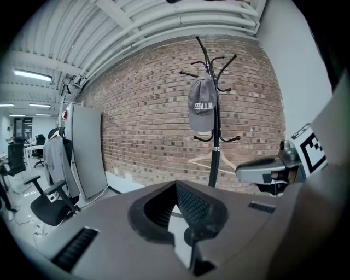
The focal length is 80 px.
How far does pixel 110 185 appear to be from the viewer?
1.450 meters

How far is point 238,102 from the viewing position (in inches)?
25.71

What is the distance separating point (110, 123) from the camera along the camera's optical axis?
52.12 inches

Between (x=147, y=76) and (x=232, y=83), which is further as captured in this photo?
(x=147, y=76)

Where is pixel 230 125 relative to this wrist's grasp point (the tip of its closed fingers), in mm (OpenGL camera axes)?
(522, 195, -591)

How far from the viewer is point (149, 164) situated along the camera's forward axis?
104.7cm

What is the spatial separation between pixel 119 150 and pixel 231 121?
168.3 cm

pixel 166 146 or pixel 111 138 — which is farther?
pixel 111 138

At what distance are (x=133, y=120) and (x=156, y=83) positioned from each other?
1.977 feet

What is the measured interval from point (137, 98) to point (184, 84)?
685mm

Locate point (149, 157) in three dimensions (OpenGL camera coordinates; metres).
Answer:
(-0.329, -0.237, -1.038)

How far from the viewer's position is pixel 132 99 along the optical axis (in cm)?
108.8

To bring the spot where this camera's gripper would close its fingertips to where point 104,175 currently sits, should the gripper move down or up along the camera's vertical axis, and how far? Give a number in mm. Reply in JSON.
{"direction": "down", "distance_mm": 746}

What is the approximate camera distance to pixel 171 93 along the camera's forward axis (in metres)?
0.871

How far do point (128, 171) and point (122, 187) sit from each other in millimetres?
450

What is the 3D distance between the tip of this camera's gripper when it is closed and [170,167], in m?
0.878

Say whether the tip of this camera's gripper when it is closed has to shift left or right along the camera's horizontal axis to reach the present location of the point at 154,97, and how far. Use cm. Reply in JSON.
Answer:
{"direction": "left", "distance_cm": 26.0}

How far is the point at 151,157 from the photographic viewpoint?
3.385 feet

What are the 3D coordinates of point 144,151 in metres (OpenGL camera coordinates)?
(-0.412, -0.163, -1.064)

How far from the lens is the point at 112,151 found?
136.2 centimetres

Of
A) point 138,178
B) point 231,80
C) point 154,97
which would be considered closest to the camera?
point 231,80

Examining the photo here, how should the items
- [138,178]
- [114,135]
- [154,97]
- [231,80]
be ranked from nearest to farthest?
[231,80] → [154,97] → [138,178] → [114,135]

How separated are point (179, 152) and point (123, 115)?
3.523 feet

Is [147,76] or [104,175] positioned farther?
[104,175]

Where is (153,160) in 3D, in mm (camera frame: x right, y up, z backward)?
(-281, -268, -1022)

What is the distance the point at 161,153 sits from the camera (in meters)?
0.973

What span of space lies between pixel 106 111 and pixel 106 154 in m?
0.888
